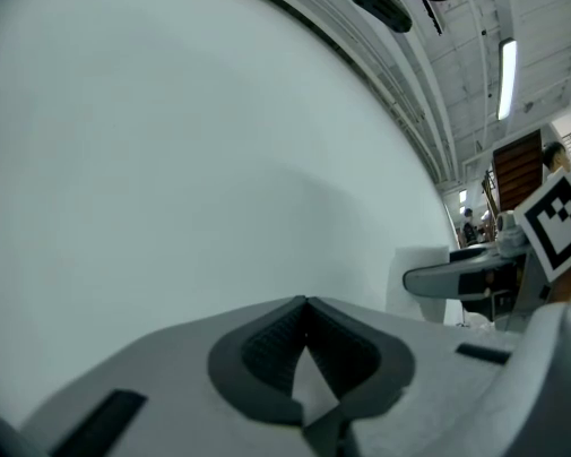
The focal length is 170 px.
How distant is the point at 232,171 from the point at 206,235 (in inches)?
2.65

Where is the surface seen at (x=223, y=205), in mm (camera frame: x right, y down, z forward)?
(-55, -20, 148)

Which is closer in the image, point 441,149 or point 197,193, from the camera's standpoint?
point 197,193

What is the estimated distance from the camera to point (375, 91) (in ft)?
3.171

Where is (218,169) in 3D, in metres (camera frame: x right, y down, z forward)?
(-0.064, -0.055, 0.153)

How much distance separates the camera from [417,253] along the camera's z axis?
0.140m

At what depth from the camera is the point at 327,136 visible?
0.912ft

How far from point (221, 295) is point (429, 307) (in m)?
0.201

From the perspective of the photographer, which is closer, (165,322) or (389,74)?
(165,322)

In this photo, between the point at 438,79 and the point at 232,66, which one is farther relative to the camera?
the point at 438,79

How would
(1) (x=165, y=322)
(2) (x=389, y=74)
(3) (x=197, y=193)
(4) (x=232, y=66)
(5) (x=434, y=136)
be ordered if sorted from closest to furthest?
(1) (x=165, y=322) → (3) (x=197, y=193) → (4) (x=232, y=66) → (2) (x=389, y=74) → (5) (x=434, y=136)

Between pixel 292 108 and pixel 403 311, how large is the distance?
0.325 metres

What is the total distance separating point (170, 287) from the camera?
0.111 m

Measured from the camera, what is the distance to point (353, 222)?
25.1cm

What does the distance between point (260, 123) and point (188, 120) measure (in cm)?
8.8

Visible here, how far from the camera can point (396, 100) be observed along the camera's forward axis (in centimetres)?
109.1

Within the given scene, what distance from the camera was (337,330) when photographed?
0.074 m

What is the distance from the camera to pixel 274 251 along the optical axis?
6.47 inches

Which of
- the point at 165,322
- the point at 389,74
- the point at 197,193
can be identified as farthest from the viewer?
the point at 389,74

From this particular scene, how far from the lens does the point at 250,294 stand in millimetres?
142

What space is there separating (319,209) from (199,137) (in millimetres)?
158

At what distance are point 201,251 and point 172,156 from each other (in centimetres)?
8.6

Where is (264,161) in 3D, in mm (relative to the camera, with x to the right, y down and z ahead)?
(-25, -75, 184)
